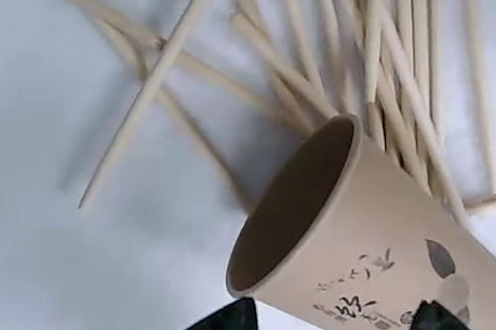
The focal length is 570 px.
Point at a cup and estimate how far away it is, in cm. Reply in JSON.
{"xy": [345, 245], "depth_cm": 16.2}
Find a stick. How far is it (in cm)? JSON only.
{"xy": [184, 29], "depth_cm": 21.4}
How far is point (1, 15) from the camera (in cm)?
21.1
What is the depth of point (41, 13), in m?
0.212
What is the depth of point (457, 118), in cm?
23.7
